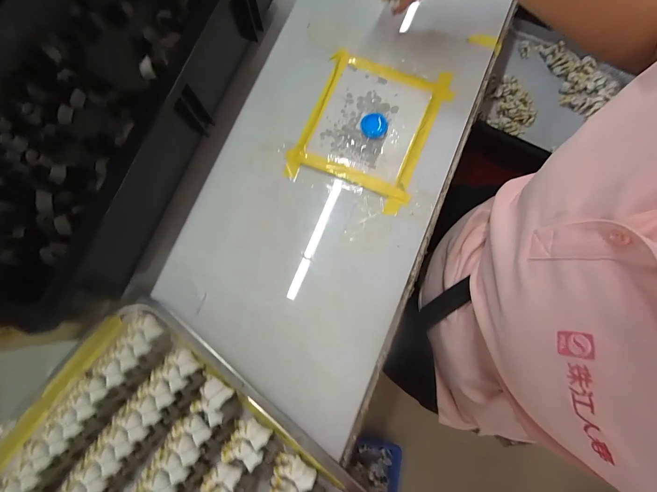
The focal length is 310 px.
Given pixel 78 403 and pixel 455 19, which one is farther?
pixel 455 19

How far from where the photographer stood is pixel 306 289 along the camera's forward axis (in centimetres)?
34.0

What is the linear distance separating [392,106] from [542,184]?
182 mm

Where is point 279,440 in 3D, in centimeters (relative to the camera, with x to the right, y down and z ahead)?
(-4.6, 18.2, 29.0)

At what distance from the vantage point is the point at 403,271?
33.3cm

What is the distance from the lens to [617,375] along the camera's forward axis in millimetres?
171

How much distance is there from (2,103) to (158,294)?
0.920 feet

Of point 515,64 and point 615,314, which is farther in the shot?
point 515,64

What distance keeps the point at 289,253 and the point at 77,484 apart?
0.286 metres

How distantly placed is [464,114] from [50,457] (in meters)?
0.539

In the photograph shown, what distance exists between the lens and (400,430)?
1.024 meters

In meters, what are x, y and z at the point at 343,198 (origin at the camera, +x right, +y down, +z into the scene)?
(0.017, -0.053, 0.345)

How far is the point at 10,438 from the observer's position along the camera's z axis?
0.956 feet

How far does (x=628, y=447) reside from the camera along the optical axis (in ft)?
0.552

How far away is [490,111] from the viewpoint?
61.1cm

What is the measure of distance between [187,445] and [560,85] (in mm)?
834

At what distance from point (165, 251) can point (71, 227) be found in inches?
3.30

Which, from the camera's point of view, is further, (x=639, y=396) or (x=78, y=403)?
(x=78, y=403)

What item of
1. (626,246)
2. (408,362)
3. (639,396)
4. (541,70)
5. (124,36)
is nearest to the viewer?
(639,396)

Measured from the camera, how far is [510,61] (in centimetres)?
62.8

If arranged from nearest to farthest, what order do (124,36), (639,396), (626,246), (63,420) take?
(639,396)
(626,246)
(63,420)
(124,36)

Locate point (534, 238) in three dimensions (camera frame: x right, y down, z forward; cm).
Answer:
(15.9, -0.6, 24.0)

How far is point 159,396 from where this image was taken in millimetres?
289
